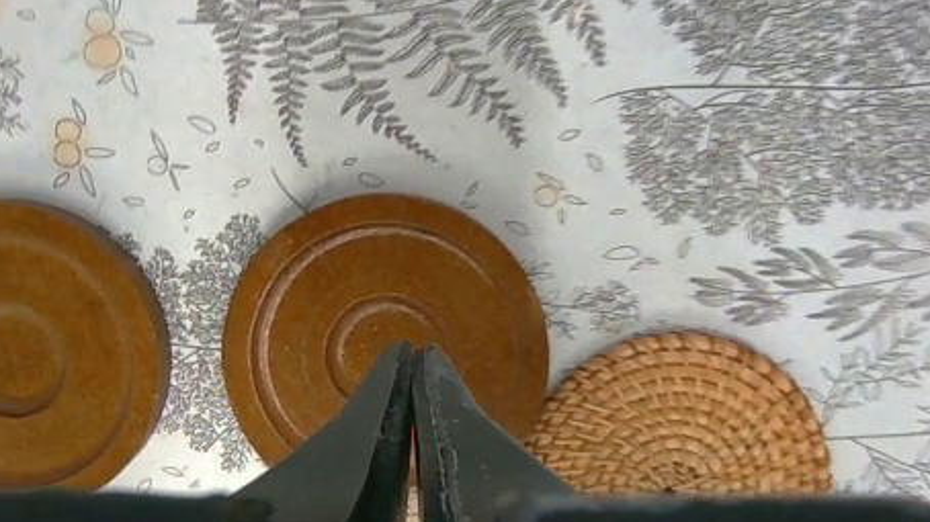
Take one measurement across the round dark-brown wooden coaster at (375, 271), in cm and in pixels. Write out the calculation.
Physical size ≈ 10.5 cm
Opposite edges: (223, 339), (539, 308)
Size in the image = √((539 - 223)² + (339 - 308)²) = 318 px
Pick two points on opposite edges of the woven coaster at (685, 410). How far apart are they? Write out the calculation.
Physical size ≈ 9.1 cm
Opposite edges: (543, 412), (812, 412)
Size in the image = 812 - 543 = 269 px
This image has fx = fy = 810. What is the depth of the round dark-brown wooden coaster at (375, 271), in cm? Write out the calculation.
Distance = focal length × physical size / size in the image = 810 × 10.5 / 318 = 26.7 cm
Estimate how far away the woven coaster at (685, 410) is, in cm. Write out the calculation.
Distance = focal length × physical size / size in the image = 810 × 9.1 / 269 = 27.4 cm
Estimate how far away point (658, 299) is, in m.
0.271
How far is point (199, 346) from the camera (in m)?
0.279
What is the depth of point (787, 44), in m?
0.258
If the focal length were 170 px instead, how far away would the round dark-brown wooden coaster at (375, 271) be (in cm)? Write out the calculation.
Distance = focal length × physical size / size in the image = 170 × 10.5 / 318 = 5.6 cm
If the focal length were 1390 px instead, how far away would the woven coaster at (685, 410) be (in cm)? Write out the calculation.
Distance = focal length × physical size / size in the image = 1390 × 9.1 / 269 = 47.0 cm
